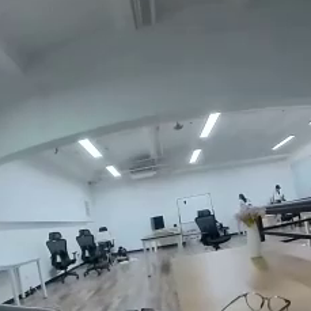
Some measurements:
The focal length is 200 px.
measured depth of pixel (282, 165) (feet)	17.3
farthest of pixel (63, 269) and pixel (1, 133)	pixel (63, 269)
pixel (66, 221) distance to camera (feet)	15.7
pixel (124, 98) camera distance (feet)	7.3
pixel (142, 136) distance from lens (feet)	16.2
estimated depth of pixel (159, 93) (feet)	7.3
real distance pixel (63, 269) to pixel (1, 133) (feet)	10.2
